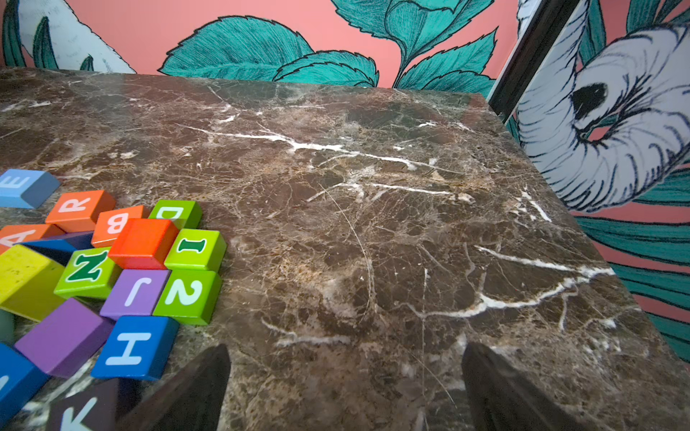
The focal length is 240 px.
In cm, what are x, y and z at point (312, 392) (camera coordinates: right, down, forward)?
(-1.7, 9.5, 14.4)

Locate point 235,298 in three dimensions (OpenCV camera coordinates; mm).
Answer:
(-75, 51, 173)

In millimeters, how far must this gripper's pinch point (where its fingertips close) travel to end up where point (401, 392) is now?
79

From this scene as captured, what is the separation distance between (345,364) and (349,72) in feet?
1.261

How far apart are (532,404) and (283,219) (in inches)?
7.47

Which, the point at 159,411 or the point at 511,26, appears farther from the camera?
the point at 511,26

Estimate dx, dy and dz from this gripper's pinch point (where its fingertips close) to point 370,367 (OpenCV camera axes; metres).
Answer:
(0.018, 0.036, 0.059)

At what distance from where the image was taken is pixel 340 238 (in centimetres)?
20.9

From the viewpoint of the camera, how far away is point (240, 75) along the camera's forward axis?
385mm

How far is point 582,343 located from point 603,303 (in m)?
0.045

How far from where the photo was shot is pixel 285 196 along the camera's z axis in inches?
9.17

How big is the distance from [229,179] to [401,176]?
0.178 metres

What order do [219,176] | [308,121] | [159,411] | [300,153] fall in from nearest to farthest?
1. [159,411]
2. [219,176]
3. [300,153]
4. [308,121]

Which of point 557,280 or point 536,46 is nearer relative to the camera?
point 557,280

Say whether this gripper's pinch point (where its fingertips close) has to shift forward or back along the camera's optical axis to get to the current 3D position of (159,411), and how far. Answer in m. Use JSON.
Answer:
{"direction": "back", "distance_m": 0.031}

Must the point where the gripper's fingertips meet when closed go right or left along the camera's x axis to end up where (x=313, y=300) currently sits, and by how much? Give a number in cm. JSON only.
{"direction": "left", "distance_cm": 2.1}

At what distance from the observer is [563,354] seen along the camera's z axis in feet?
0.549

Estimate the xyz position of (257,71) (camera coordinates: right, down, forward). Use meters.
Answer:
(-0.133, -0.221, 0.382)

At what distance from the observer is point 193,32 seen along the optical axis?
344 mm

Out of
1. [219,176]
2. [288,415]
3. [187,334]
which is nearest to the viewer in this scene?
[288,415]

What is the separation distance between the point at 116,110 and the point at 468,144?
17.10 inches

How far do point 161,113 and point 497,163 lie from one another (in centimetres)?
41.0

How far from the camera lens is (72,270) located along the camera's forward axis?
0.511 ft

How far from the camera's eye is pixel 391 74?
0.391 meters

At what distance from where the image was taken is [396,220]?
0.739ft

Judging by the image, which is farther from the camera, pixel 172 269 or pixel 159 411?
pixel 172 269

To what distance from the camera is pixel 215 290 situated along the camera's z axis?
16.8cm
